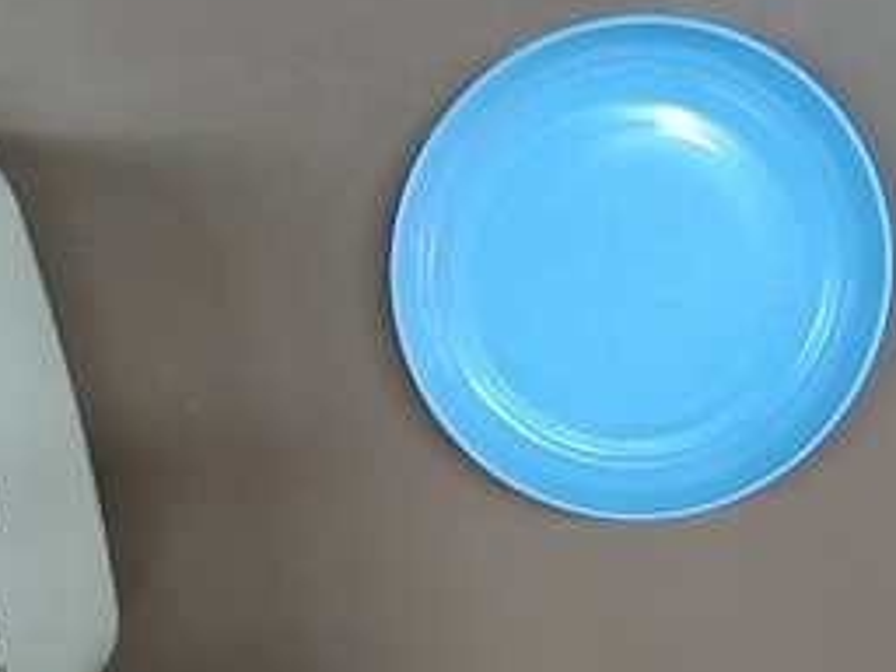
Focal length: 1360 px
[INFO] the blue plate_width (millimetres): 197
